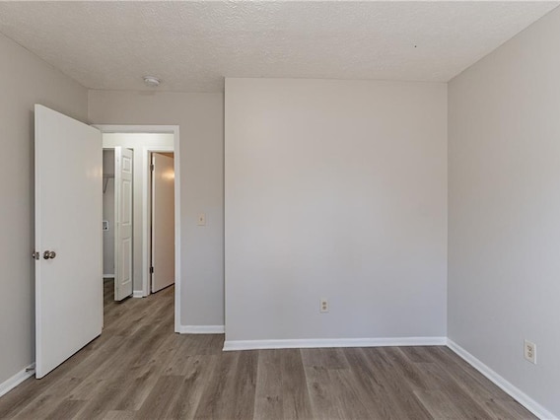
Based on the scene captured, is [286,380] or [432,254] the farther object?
[432,254]

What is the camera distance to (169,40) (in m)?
2.08

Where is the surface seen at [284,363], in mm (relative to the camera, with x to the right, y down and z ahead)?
(36, 1227, 2402)

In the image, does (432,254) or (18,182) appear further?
(432,254)

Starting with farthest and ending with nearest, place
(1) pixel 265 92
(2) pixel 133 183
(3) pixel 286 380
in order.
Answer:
(2) pixel 133 183 → (1) pixel 265 92 → (3) pixel 286 380

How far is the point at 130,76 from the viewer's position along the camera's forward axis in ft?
8.75

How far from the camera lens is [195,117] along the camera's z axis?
3065 mm

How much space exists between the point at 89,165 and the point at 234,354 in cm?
212

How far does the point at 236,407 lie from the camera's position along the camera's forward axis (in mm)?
1869

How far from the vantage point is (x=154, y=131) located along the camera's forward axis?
310 centimetres

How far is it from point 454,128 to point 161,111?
9.12ft

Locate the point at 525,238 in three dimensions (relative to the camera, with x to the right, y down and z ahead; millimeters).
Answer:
(1567, 179, 1902)

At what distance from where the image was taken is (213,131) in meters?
3.07

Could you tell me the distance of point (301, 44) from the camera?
2106mm

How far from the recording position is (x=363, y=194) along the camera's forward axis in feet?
8.83

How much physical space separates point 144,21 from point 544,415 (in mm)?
3379

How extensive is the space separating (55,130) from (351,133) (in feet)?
7.86

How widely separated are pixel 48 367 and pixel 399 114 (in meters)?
3.50

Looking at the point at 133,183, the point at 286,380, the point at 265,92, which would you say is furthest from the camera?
the point at 133,183

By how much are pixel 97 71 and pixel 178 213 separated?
1417mm

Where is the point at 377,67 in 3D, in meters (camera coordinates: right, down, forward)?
(0.80, -1.17, 2.45)

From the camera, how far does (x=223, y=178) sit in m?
3.09
